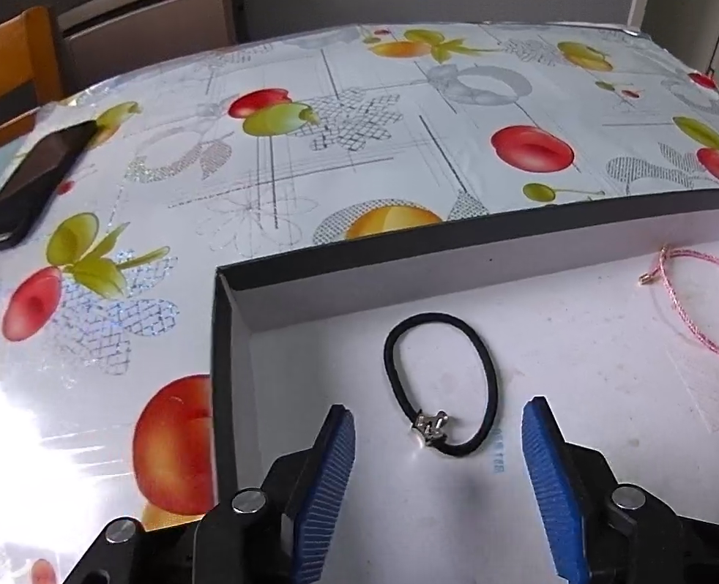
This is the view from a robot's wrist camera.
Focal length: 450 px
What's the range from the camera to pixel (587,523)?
0.064m

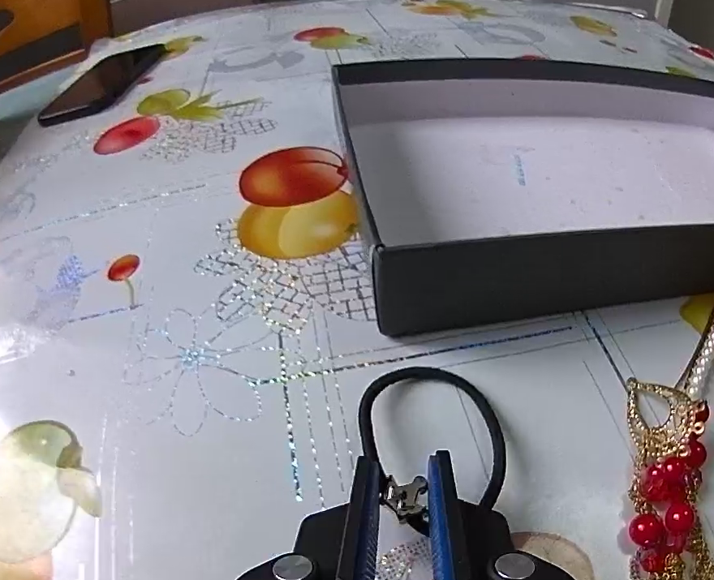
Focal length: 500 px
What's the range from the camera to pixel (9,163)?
0.328m

